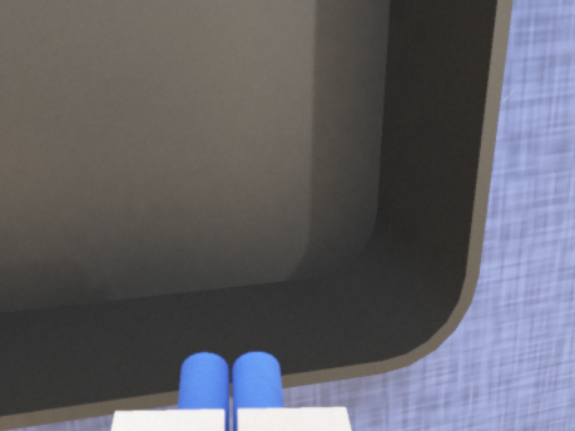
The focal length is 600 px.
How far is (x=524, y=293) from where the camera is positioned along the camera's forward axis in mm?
285

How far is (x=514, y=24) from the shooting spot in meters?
0.24

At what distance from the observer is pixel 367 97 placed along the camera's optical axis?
0.751 ft

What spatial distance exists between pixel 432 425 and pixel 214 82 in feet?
0.64

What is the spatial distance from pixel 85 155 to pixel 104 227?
2.7 cm

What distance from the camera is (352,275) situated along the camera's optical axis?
241 millimetres

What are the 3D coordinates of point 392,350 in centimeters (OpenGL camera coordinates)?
(3.3, -4.3, -19.4)

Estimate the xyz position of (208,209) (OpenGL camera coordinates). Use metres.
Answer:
(-0.030, 0.002, -0.225)

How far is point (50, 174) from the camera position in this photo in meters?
0.20

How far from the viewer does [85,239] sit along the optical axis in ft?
0.70

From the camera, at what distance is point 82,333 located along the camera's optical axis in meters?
0.20

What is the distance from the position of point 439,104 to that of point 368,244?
0.07 m

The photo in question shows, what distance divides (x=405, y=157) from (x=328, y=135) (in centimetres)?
3.0

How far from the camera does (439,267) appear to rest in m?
0.20

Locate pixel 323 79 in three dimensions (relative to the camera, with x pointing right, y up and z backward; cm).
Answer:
(1.3, 5.0, -22.2)

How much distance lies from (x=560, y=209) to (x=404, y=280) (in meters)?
0.10

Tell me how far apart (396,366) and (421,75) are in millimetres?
95

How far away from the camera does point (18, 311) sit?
0.21 meters
